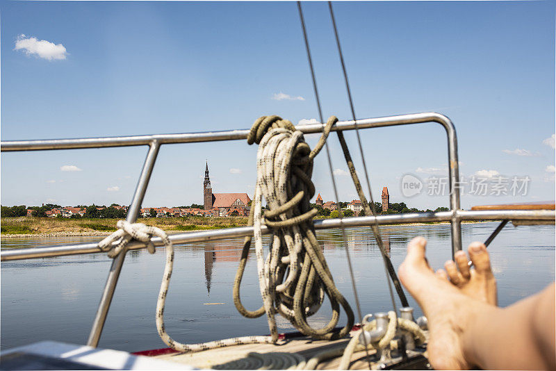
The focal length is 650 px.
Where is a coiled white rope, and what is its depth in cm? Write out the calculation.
Pixel: (290, 233)
Endpoints: (276, 116), (303, 333)
Span in the image = sqrt((303 - 276)^2 + (333 - 116)^2) = 219 px
Real span ≈ 61.9 cm
Depth = focal length * real span / span in the image = 650 * 61.9 / 219 = 183.7 cm
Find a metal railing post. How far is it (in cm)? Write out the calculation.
Pixel: (121, 256)
Endpoints: (91, 346), (155, 140)
Span in the image = sqrt((155 - 91)^2 + (346 - 140)^2) = 216 px
Real span ≈ 56.6 cm
Depth = focal length * real span / span in the image = 650 * 56.6 / 216 = 170.3 cm
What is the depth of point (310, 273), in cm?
183.6
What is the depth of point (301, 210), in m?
1.882
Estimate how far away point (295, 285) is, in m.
1.847
